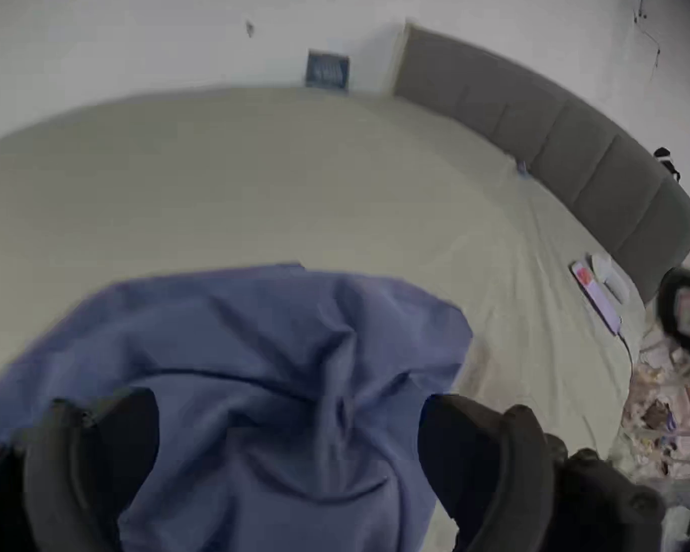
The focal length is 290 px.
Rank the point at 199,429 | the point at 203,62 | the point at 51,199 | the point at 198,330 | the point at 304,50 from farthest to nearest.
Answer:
the point at 304,50
the point at 203,62
the point at 51,199
the point at 198,330
the point at 199,429

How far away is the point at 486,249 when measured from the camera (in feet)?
1.290

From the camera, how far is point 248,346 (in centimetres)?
16.7

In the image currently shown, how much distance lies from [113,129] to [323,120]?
0.457 metres

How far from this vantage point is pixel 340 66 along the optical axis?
873 millimetres

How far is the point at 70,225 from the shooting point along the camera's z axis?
205mm

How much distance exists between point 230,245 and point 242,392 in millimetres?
153

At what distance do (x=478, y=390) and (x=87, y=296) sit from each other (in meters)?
0.351

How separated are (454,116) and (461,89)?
98 millimetres

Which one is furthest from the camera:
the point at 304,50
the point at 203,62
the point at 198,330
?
the point at 304,50

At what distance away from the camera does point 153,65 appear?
1.725ft

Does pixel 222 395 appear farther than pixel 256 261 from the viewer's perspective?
No

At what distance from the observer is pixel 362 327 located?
175 mm

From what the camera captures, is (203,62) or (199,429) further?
(203,62)

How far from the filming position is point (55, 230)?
0.637 ft

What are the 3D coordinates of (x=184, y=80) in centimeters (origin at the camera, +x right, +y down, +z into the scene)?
(-44.9, -59.0, 61.7)

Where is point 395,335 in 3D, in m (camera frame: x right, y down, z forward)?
(0.033, 0.038, 0.180)

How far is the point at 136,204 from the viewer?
10.04 inches

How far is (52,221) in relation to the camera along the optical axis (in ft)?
0.651

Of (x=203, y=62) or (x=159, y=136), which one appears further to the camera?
(x=203, y=62)

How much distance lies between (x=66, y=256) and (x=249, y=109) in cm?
52.8

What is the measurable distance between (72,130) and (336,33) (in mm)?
884

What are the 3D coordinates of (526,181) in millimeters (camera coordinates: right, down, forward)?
(502, -243, 657)
